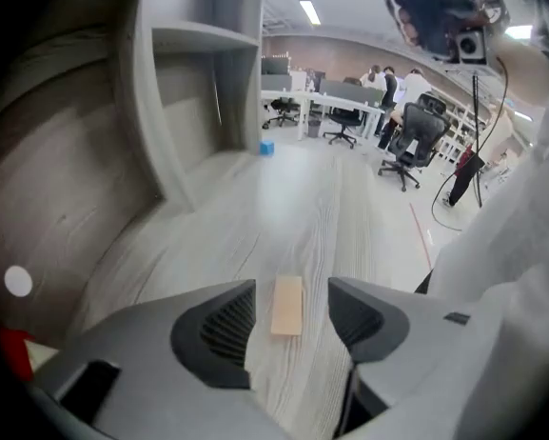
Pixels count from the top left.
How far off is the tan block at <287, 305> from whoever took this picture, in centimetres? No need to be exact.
14 centimetres
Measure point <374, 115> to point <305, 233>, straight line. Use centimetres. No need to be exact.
265 centimetres
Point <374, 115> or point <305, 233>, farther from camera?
point <374, 115>
